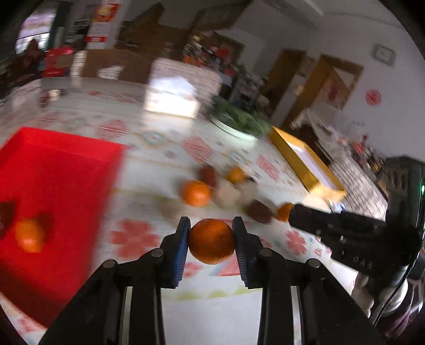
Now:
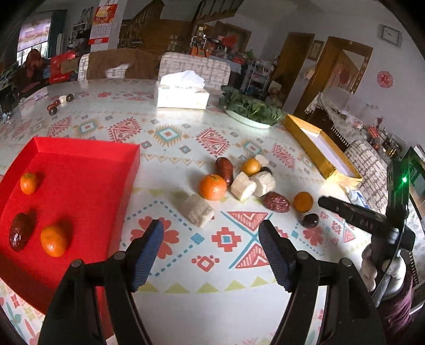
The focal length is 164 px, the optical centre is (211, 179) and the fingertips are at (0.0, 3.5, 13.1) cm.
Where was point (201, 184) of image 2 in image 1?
[184, 189]
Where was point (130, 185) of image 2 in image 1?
[113, 185]
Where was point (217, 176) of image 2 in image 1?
[201, 183]
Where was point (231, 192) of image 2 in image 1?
[214, 199]
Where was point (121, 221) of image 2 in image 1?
[101, 221]
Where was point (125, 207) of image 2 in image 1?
[107, 206]
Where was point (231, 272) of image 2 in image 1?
[213, 279]
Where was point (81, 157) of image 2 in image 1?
[66, 152]
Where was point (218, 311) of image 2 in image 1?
[201, 318]
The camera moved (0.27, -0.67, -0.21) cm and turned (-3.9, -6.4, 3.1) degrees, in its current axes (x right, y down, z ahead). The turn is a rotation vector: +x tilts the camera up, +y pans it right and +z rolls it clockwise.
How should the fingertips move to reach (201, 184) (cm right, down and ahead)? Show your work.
In image 1: (184, 189)
Lens distortion: small
With the camera's turn undone = (184, 189) rotated by (3.9, 6.4, -3.1) degrees = (203, 179)
Disparity in y = 179 - 184 = -5 px, too small to triangulate
Depth: about 21.0 cm
Right of the camera = (x - centre x) * depth / focal length = (201 - 211) * 21.0 / 164 = -1.3 cm
Down from the camera = (y - centre y) * depth / focal length = (184 - 179) * 21.0 / 164 = 0.6 cm
From the fingertips = (right, down, depth) - fingertips = (-1.3, 0.6, 21.0) - (0.0, 3.5, 13.1) = (-1.3, -2.9, 7.9) cm
Between the fingers? no
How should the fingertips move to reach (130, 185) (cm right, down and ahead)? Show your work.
In image 1: (113, 185)
Lens distortion: too large to triangulate
Depth: about 18.6 cm
Right of the camera: about -10.1 cm
Down from the camera: about 0.8 cm
From the fingertips = (right, down, depth) - fingertips = (-10.1, 0.8, 18.6) - (0.0, 3.5, 13.1) = (-10.1, -2.7, 5.5) cm
Between the fingers? no
